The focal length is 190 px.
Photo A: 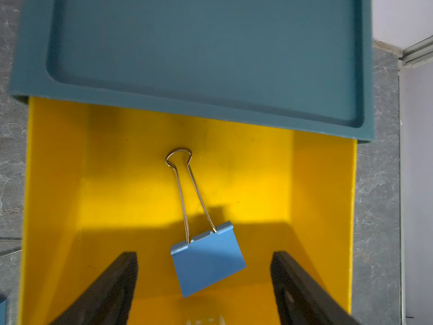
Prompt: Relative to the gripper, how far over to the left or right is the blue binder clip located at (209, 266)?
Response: Right 0.6 cm.

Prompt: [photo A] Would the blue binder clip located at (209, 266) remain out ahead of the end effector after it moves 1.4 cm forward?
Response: Yes.

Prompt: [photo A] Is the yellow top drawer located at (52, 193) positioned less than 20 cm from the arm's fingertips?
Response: Yes.

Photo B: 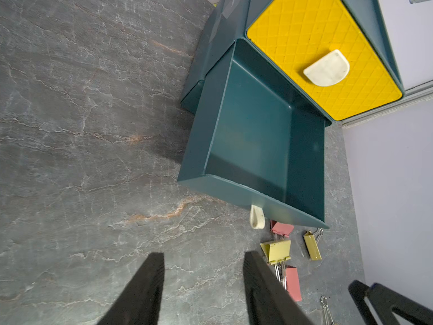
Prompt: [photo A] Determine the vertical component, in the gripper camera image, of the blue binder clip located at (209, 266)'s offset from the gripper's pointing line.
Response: Down 4.3 cm.

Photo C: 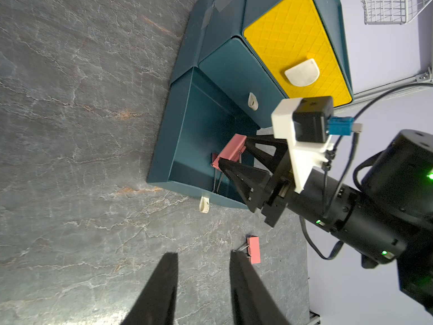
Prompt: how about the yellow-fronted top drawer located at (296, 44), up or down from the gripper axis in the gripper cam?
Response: Up.

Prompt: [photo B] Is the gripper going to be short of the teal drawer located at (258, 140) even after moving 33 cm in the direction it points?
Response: No.

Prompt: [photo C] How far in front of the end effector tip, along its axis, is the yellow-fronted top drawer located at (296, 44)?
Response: 18.5 cm.

